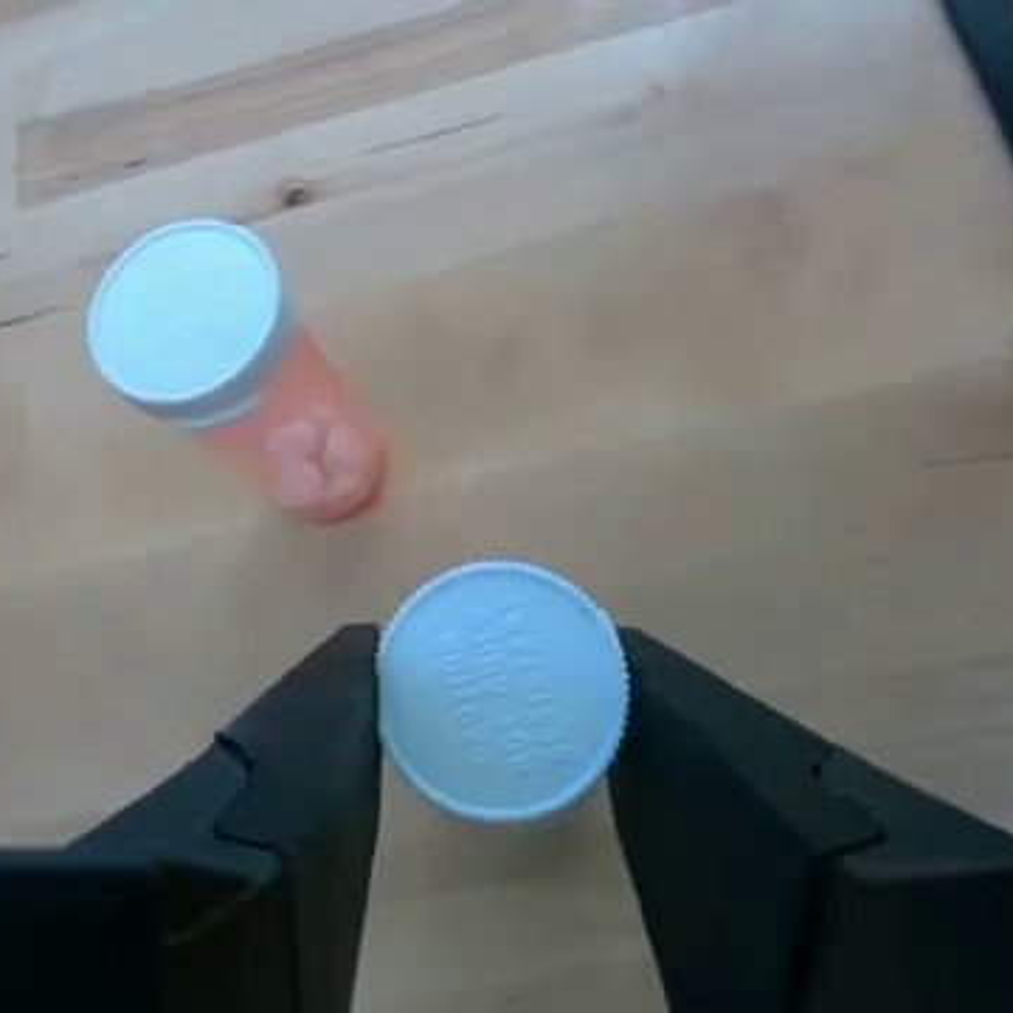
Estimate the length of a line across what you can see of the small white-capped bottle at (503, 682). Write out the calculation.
True size ≈ 2.6 cm
Opposite edges: (503, 561), (503, 820)
Size in the image = 820 - 561 = 259 px
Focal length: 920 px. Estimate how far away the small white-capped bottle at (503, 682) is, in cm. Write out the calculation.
Depth = focal length · true size / size in the image = 920 · 2.6 / 259 = 9.2 cm
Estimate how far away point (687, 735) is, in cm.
7.9
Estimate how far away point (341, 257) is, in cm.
18.3
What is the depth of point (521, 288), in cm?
17.2
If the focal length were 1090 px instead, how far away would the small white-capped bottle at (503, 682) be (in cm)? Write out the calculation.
Depth = focal length · true size / size in the image = 1090 · 2.6 / 259 = 10.9 cm
